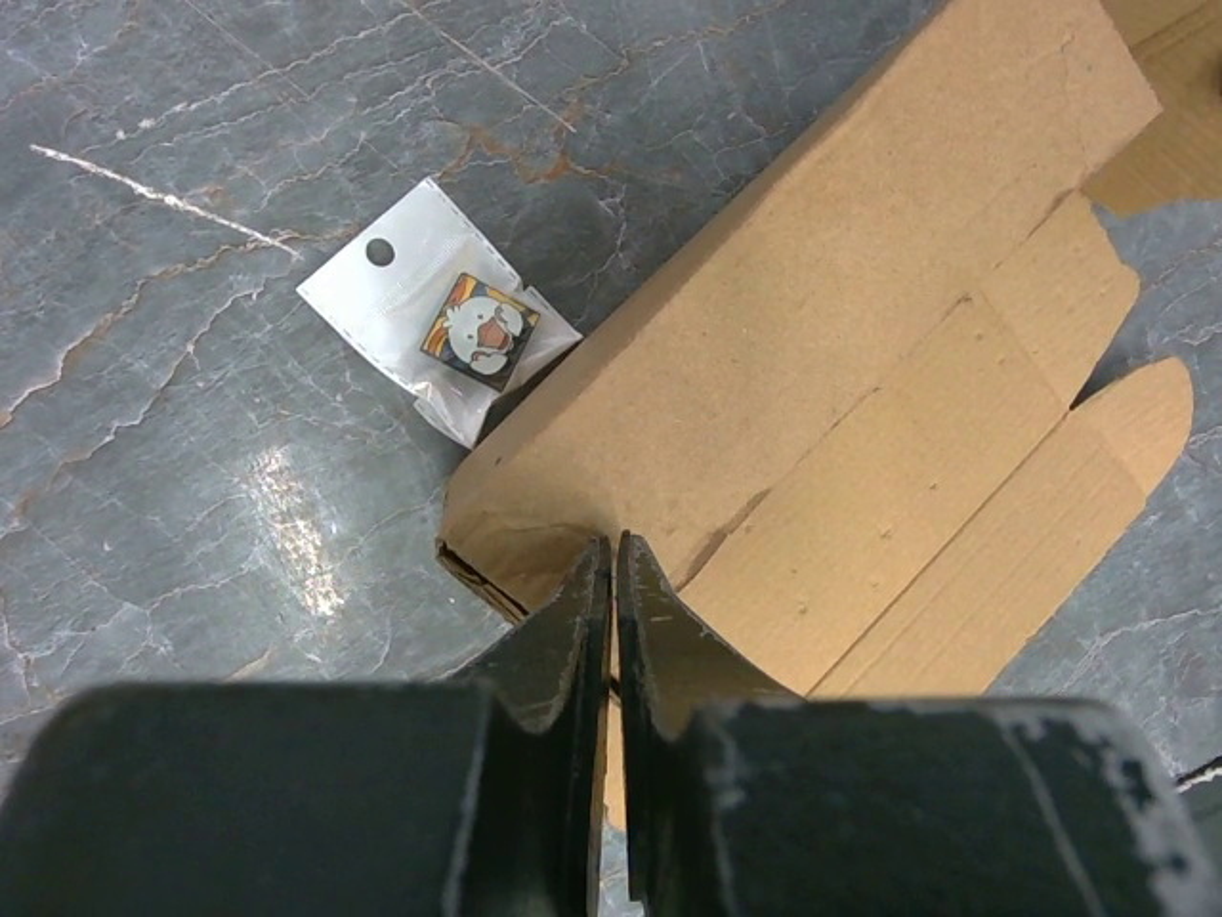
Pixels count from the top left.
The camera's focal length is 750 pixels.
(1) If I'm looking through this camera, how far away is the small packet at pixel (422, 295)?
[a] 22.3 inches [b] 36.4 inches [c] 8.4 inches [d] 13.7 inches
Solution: c
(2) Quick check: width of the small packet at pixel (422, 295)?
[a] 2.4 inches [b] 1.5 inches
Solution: a
